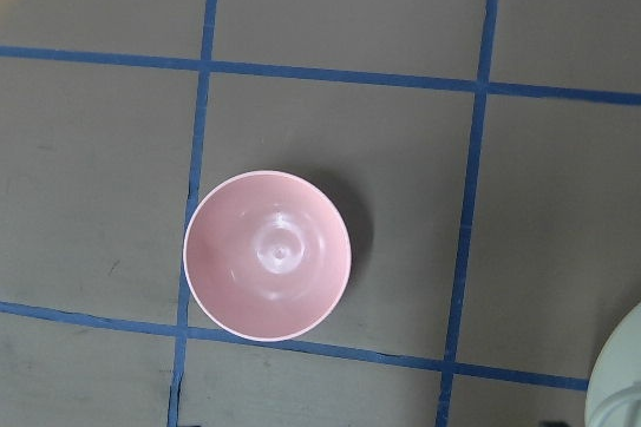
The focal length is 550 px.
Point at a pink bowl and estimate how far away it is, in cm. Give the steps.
Pixel: (266, 242)
Endpoints: (207, 196), (326, 315)
Size in the image = sqrt((326 - 207)**2 + (315 - 196)**2) = 168 px
Real size ~ 13.3 cm
Depth = focal length * real size / size in the image = 550 * 13.3 / 168 = 43.5 cm
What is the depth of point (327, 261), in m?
0.457
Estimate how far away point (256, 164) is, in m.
0.479
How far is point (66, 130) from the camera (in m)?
0.500
